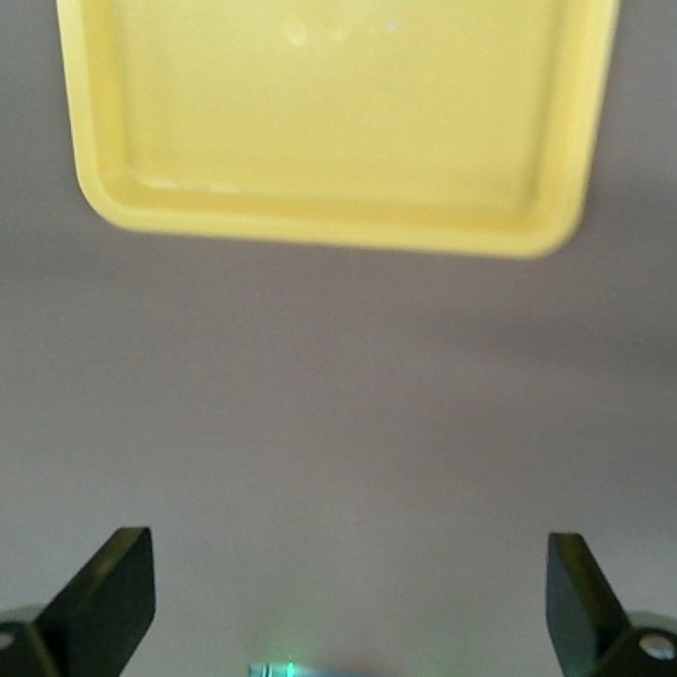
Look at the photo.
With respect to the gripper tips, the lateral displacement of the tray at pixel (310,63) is 4.5 centimetres left.
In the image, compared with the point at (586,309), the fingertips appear lower.
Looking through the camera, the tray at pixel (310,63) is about 43.6 centimetres away.
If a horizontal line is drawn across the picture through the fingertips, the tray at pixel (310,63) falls above it.
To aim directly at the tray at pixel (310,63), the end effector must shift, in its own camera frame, up.
